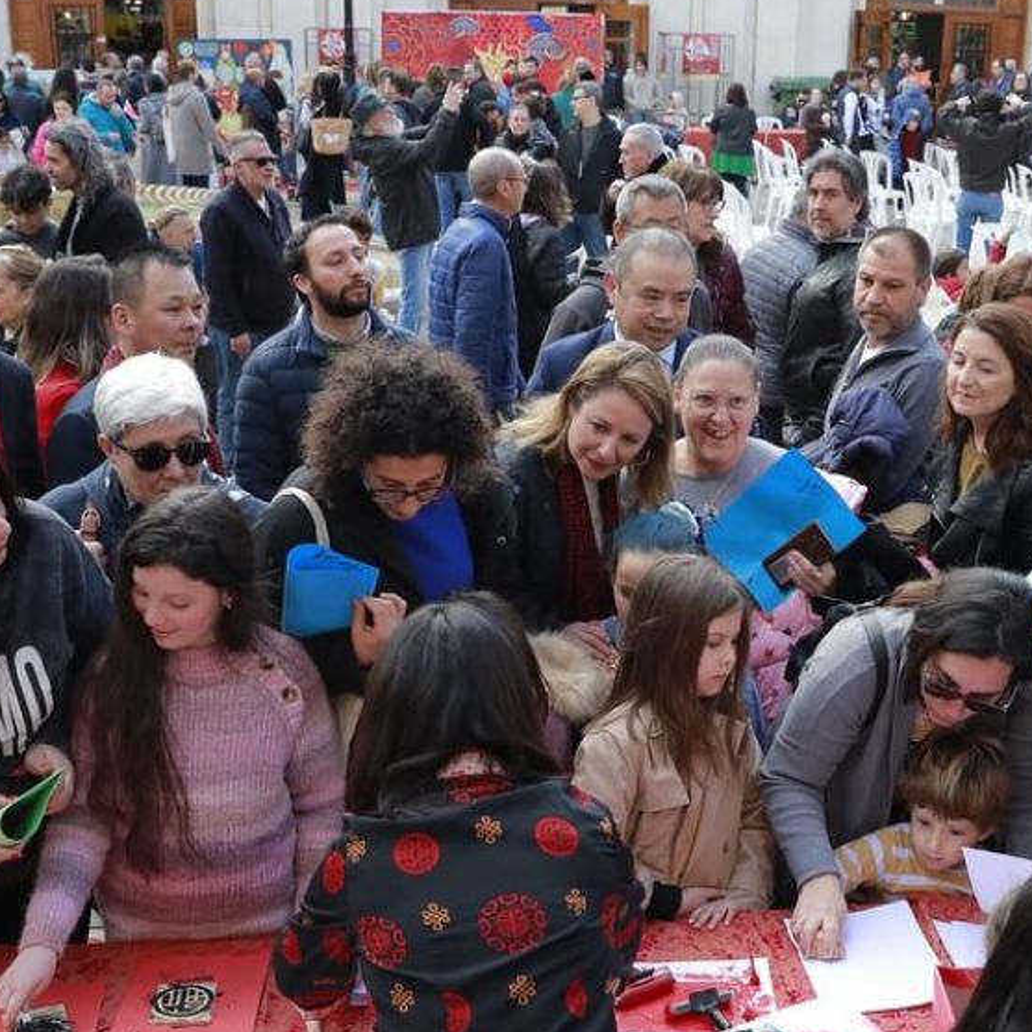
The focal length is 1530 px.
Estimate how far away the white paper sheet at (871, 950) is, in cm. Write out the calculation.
Edges: (803, 959), (937, 959)
Real span ≈ 25.1 cm
Apparent span = 937 − 803 = 134 px
Distance from the camera = focal length × real span ÷ apparent span = 1530 × 25.1 ÷ 134 = 286.6 cm
